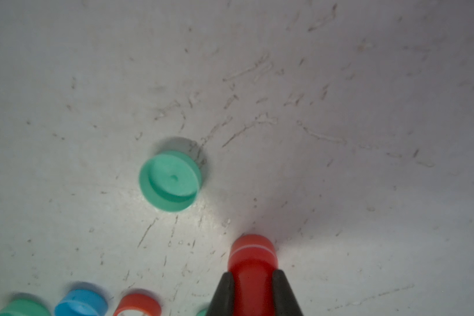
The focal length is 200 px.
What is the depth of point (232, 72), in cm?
7.8
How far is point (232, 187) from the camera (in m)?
0.096
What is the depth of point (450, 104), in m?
0.083
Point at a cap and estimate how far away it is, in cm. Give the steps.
Pixel: (170, 177)
Edges: (144, 196), (198, 167)
Size in pixels = sqrt((198 - 144)^2 + (196 - 167)^2) = 61 px
Real size ≈ 2.9 cm
Distance from the camera = focal length * real size / size in pixels = 200 * 2.9 / 61 = 9.5 cm
